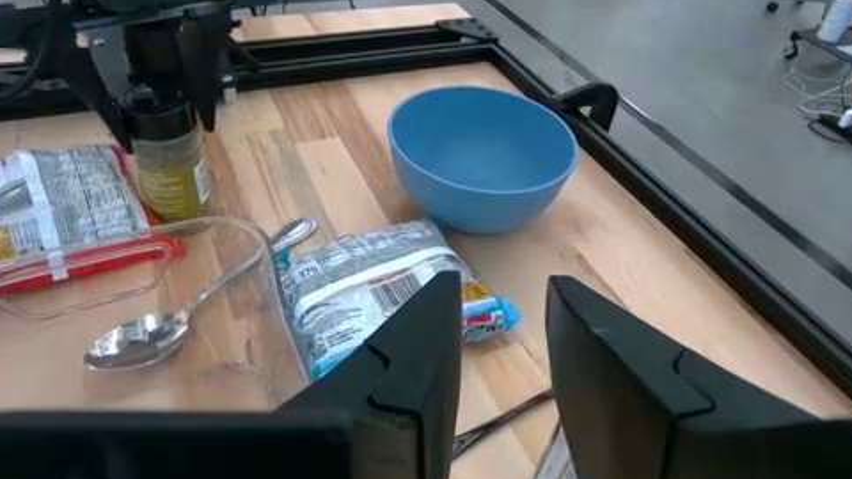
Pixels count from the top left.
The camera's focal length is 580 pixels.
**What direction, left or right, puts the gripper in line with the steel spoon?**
Left.

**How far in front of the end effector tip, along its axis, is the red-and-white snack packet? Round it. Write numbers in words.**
Twenty-seven centimetres.

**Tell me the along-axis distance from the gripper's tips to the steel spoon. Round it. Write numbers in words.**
Nineteen centimetres.

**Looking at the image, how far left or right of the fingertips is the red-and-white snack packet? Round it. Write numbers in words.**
Twenty-nine centimetres left.

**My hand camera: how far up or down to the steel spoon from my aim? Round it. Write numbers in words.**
Fourteen centimetres down.

